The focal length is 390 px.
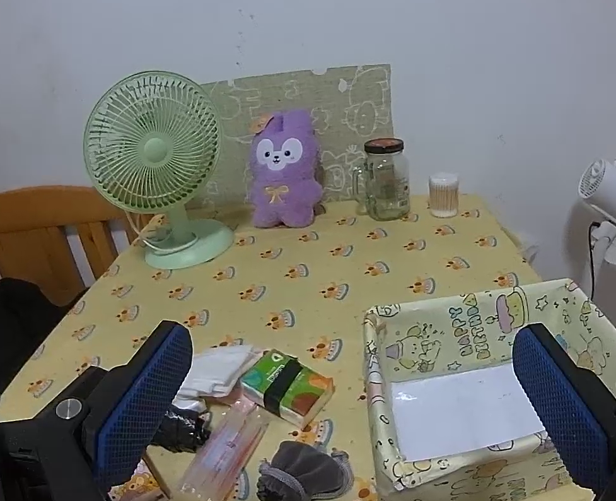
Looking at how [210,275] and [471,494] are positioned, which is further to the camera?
[210,275]

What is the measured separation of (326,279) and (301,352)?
15.3cm

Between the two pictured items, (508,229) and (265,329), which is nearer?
(265,329)

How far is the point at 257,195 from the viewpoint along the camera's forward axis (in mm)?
727

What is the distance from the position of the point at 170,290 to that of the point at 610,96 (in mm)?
995

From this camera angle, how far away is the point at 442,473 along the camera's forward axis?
6.85 inches

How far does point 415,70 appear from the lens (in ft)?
2.242

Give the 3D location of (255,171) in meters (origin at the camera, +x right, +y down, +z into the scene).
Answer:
(-0.102, -0.149, 0.726)

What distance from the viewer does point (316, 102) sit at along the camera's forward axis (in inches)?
28.85

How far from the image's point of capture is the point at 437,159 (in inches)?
30.02

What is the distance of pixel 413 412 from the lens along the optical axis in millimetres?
311

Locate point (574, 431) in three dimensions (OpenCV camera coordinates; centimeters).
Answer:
(5.7, 4.2, 6.5)

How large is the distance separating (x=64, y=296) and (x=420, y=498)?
111.3 cm

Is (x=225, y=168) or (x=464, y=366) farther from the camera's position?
(x=225, y=168)

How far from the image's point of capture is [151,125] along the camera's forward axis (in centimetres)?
50.6

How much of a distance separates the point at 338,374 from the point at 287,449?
123mm

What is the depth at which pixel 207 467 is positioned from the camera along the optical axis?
282 millimetres
